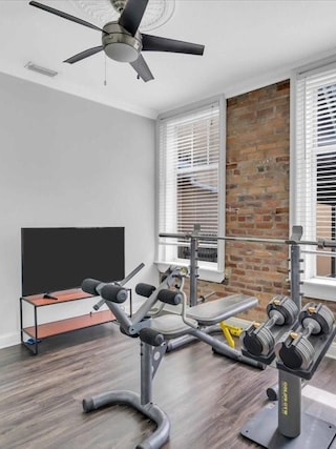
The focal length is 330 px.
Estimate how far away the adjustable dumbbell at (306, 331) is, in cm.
161.2
